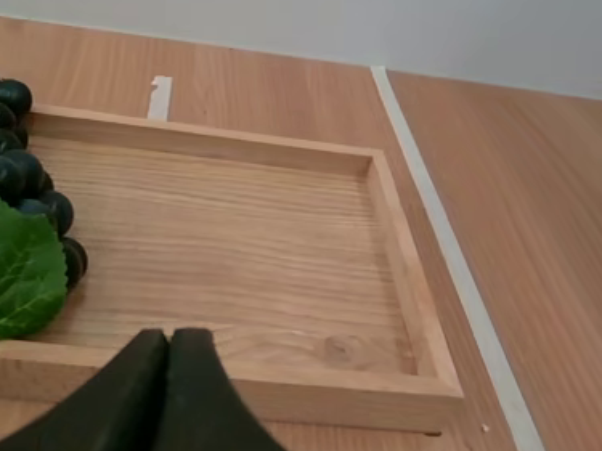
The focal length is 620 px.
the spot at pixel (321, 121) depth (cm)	42
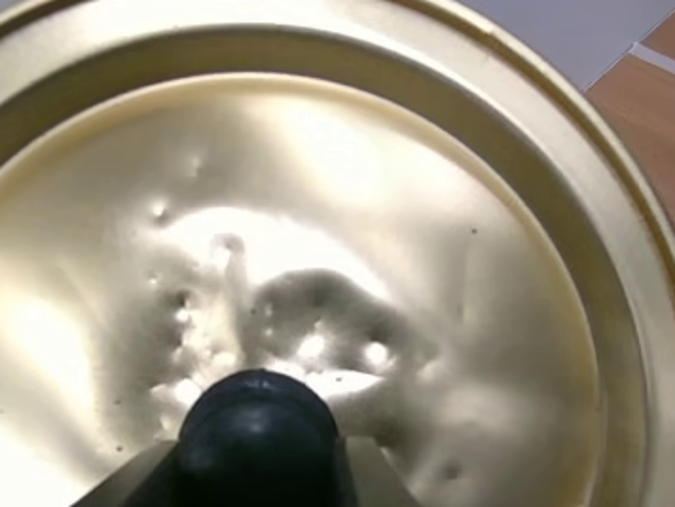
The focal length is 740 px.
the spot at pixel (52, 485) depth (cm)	15
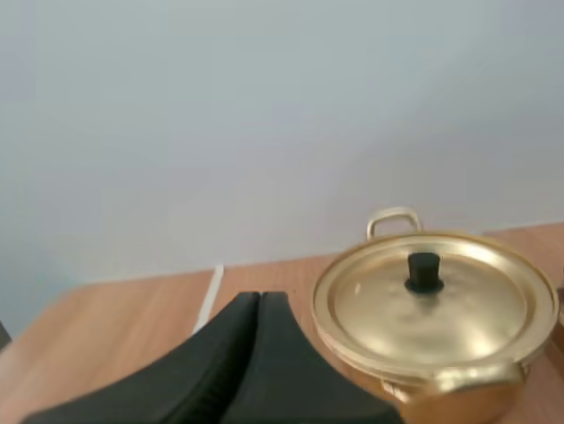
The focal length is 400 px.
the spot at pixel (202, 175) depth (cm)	48
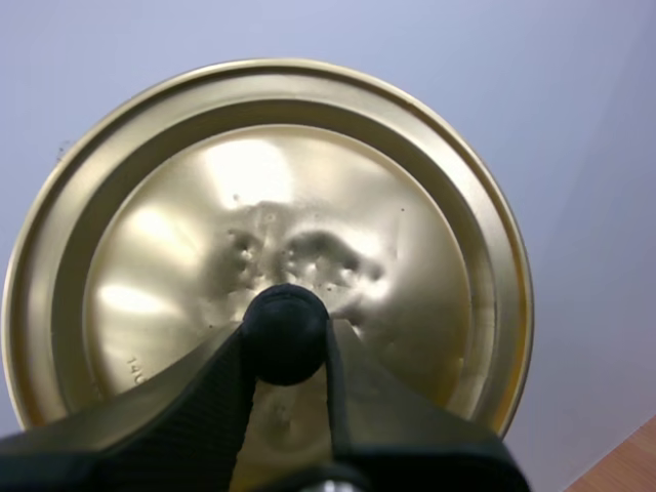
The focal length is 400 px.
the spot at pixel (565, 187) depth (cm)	42
